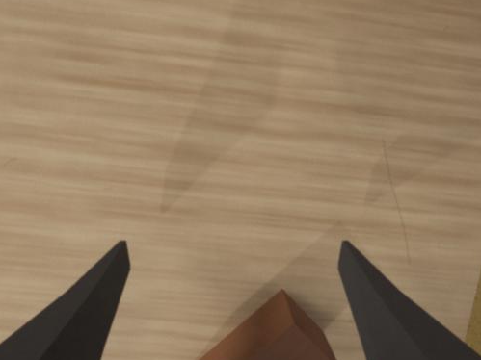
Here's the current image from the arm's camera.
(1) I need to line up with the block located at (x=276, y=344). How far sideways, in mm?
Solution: 19 mm right
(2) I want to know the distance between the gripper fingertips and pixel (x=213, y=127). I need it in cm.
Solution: Approximately 6.4 cm
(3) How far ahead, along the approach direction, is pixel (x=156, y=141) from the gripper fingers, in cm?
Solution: Approximately 3.4 cm
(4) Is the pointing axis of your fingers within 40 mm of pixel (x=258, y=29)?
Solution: Nope
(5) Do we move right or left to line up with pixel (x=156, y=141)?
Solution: Left
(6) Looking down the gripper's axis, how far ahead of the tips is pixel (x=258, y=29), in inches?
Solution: Approximately 2.1 in
